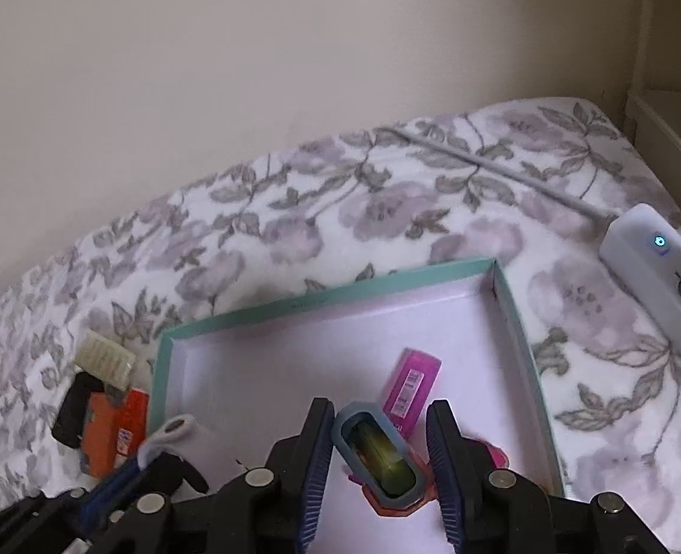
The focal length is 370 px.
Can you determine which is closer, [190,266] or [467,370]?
[467,370]

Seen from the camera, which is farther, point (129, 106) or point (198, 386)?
point (129, 106)

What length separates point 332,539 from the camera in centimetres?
15.9

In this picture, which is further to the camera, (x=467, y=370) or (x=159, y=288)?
(x=159, y=288)

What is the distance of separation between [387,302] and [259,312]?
82 mm

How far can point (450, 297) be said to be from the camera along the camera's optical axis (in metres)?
0.221

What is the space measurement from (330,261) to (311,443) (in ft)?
0.624

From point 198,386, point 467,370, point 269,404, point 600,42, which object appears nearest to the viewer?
point 467,370

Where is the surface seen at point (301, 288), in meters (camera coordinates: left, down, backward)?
(0.028, 0.008, -0.265)

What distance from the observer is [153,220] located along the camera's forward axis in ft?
1.287

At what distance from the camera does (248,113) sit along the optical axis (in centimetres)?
36.4

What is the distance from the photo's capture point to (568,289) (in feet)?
0.665

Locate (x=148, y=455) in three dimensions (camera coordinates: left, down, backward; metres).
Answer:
(0.084, 0.073, -0.129)

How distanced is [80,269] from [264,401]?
1.202ft

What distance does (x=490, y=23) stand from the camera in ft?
0.933

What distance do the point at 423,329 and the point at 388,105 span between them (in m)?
0.263

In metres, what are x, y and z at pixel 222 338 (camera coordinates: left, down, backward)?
(0.084, 0.042, -0.249)

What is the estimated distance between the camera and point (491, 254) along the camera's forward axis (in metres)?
0.234

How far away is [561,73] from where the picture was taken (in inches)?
12.40

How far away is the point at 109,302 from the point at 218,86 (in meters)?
0.250

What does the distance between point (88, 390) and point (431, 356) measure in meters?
0.285

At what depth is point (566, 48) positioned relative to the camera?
29.0cm

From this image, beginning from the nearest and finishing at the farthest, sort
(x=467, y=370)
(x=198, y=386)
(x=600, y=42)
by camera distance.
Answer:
(x=467, y=370), (x=198, y=386), (x=600, y=42)
